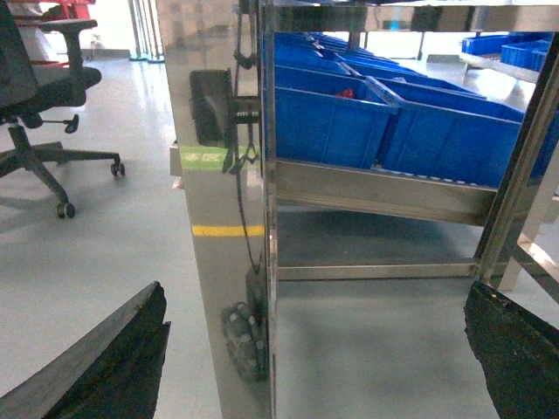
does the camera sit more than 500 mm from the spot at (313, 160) Yes.
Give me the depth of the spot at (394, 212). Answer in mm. Around 889 mm.
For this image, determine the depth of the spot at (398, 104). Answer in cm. Around 80 cm.
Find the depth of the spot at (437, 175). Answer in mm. Around 910 mm.
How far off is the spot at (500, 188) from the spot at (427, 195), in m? Around 0.16 m.
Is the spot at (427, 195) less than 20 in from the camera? No.
